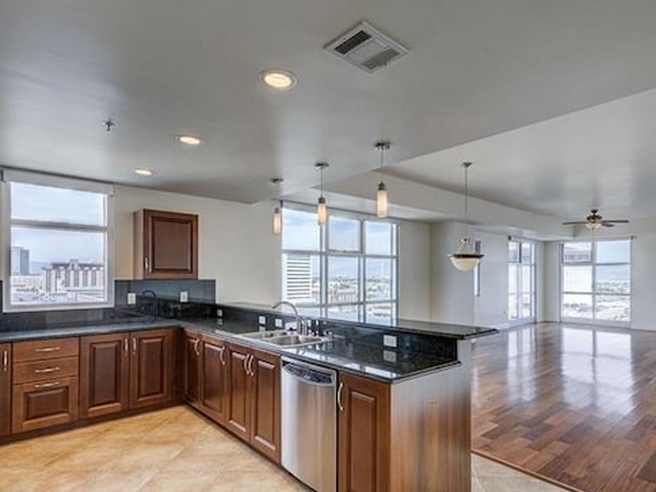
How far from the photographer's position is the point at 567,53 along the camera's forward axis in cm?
169

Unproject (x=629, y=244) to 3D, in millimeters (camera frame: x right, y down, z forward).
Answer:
(7904, -32, 9795)

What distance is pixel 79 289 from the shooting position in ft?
14.3

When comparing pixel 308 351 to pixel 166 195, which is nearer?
pixel 308 351

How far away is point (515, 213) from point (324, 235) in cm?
416

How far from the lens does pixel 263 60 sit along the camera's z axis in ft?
6.13

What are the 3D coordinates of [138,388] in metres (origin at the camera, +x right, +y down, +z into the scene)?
(-1.87, 1.43, 4.05)

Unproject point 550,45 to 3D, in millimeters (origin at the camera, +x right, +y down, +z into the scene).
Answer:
(945, -845, 1638)

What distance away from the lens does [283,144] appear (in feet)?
10.0

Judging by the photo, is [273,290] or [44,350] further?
[273,290]

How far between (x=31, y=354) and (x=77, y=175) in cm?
176

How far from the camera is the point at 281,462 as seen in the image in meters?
2.80

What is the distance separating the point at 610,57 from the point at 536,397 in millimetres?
3873

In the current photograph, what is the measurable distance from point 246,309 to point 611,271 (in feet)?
33.9

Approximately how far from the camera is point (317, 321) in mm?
3429

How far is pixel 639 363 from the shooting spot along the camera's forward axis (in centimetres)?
589

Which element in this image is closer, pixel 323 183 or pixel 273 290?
pixel 323 183

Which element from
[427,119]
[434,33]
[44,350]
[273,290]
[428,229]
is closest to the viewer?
[434,33]

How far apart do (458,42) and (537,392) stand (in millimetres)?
4372

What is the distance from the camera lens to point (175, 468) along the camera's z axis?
2979mm

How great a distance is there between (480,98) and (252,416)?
2783 mm

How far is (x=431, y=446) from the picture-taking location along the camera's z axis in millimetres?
2208

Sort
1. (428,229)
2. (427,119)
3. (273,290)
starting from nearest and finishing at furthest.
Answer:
(427,119)
(273,290)
(428,229)
